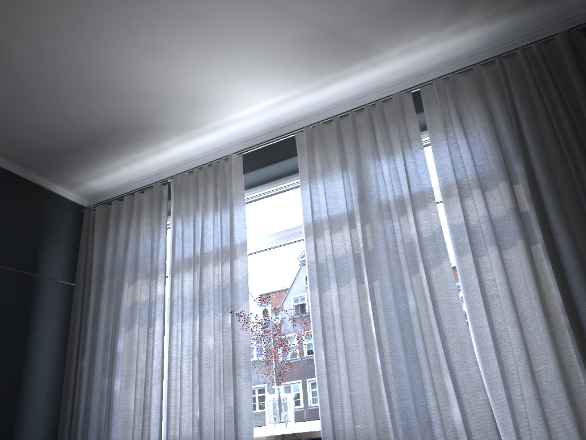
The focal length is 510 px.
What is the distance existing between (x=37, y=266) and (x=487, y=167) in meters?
3.42

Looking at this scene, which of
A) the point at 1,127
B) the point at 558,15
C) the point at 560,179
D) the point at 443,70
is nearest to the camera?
the point at 560,179

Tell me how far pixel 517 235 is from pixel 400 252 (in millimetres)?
618

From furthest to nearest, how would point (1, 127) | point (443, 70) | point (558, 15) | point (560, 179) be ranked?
point (1, 127) → point (443, 70) → point (558, 15) → point (560, 179)

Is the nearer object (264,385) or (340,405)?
(340,405)

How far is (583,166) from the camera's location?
101 inches

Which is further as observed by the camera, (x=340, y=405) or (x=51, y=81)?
(x=51, y=81)

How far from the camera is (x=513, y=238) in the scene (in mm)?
2629

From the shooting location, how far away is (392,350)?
271 cm

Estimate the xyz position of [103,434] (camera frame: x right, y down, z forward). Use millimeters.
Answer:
(-1307, 1421, 3496)

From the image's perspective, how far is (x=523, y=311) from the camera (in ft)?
8.10

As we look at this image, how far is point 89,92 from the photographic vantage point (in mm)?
3364

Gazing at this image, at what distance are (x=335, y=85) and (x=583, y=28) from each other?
1493 millimetres

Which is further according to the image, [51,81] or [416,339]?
[51,81]

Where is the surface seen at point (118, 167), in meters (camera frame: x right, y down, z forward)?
(-1.45, -0.50, 4.21)

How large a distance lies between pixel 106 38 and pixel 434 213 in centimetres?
216

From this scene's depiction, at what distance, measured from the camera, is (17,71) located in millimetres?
3150

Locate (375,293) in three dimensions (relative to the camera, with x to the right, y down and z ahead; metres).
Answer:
(0.46, 0.36, 2.84)

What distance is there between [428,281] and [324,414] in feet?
3.03

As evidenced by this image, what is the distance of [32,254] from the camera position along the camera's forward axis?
4042mm

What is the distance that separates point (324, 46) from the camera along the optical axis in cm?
315

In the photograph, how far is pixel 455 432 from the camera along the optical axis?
241 centimetres

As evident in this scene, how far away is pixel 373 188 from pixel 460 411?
136 centimetres
